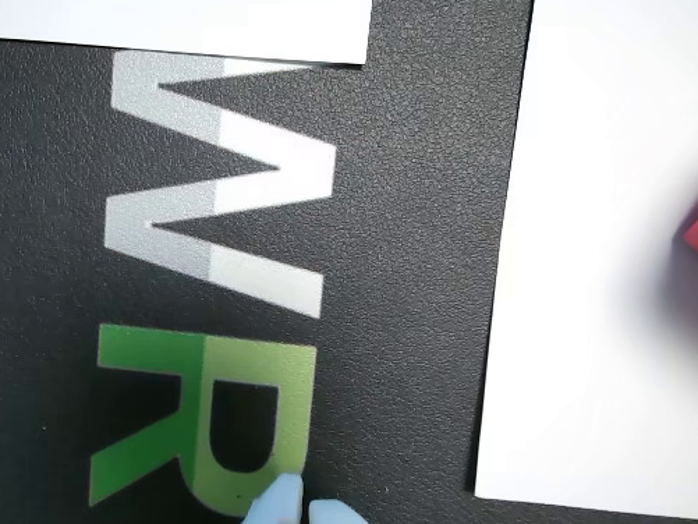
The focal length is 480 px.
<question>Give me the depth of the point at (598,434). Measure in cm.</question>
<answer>9.8 cm, roughly.</answer>
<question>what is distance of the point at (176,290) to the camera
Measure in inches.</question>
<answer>3.5 in or so.</answer>
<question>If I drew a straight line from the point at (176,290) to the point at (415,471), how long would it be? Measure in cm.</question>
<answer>Approximately 5.8 cm.</answer>
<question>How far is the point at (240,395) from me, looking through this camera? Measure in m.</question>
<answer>That's 0.090 m.</answer>
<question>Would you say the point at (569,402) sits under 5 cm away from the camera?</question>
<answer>No</answer>
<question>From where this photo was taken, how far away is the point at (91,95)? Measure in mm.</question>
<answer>I'd estimate 86 mm.</answer>
